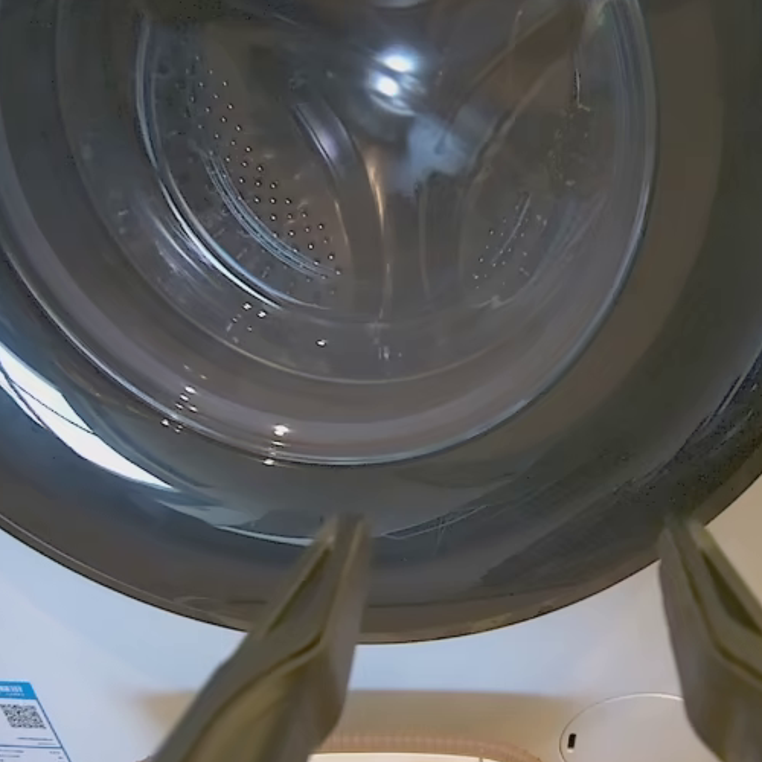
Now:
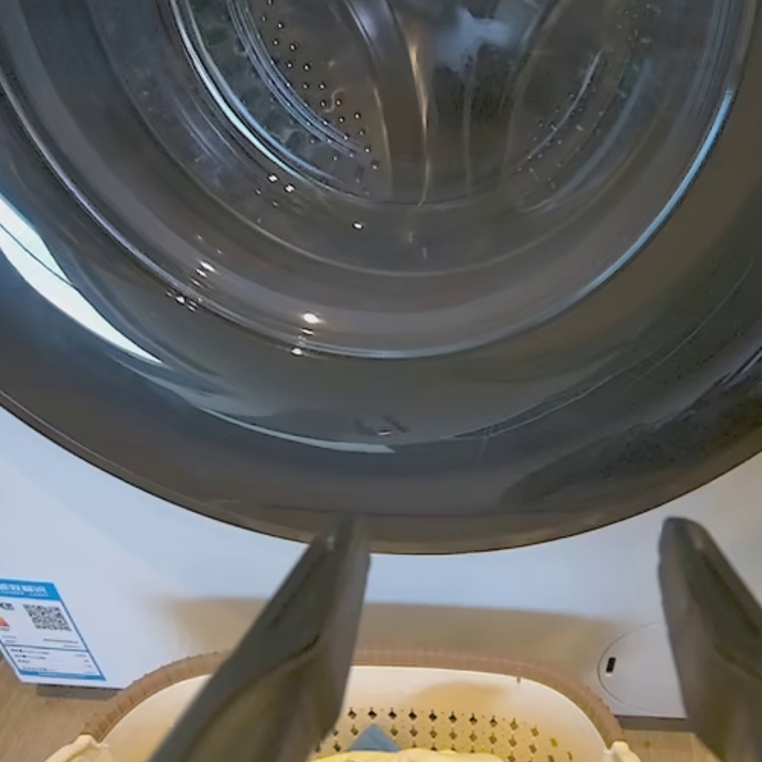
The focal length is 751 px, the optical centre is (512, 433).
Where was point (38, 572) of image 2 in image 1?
[16, 673]
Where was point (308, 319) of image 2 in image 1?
[279, 430]
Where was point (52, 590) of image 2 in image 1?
[28, 689]
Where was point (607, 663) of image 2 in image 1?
[568, 740]
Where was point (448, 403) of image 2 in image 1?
[408, 504]
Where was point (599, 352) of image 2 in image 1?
[542, 456]
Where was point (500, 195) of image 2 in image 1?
[449, 319]
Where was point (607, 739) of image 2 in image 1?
out of view
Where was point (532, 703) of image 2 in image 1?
out of view
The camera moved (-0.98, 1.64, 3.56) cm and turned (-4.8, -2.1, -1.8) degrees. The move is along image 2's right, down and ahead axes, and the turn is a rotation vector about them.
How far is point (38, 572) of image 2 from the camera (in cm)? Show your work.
Match in image 1: (16, 673)
Lens distortion: too large to triangulate
Estimated depth ≈ 47.4 cm
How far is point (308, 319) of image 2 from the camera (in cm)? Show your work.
Match in image 1: (279, 430)
Lens distortion: small
With the camera's turn undone = (279, 430) rotated by (4.8, 2.1, 1.8) degrees = (309, 360)
Shift in y = 360 − 319 = 41 px
Pixels from centre = 360 − 433 = -73 px
Depth = (focal length × move down − pixels from centre × move ahead) ÷ shift = (751 × 1.64 − (-73) × 3.56) ÷ 41 = (1231.64 − (-259.88)) ÷ 41 = 1491.52 ÷ 41 = 36.4 cm
